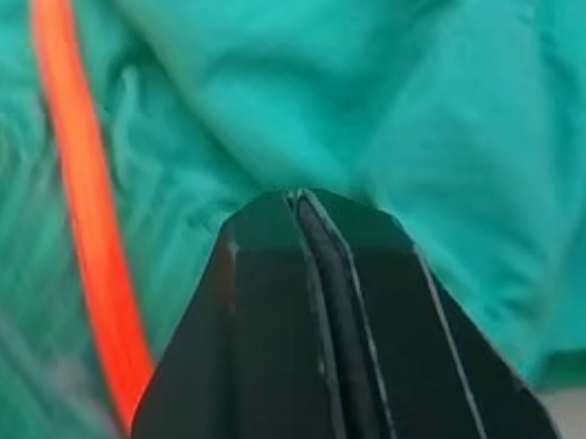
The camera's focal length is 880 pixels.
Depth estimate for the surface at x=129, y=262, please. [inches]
I'd estimate 4.0 inches.
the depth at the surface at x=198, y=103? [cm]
Estimated at 10.5 centimeters.
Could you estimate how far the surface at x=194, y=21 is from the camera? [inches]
It's roughly 4.2 inches from the lens.
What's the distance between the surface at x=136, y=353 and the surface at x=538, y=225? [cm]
Best guess: 4.6 centimeters.
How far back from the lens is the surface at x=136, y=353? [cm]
Around 9.4 centimeters.
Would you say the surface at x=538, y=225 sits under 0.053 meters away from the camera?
No.
